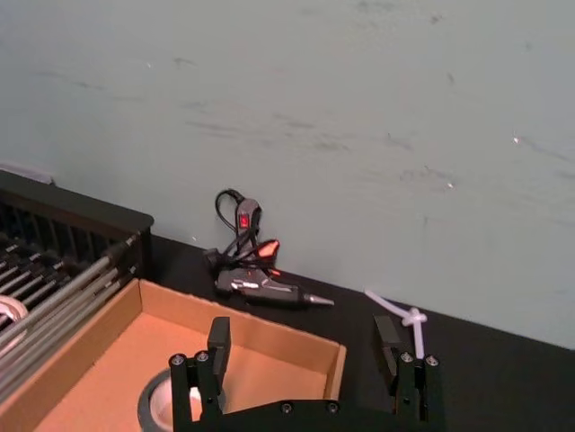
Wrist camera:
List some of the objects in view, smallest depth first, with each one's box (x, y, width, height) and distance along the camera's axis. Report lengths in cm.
tape roll: [137, 369, 88, 63], 24.9 cm
cardboard box: [0, 280, 346, 152], 27.9 cm
black rack with metal rods: [0, 171, 154, 229], 36.9 cm

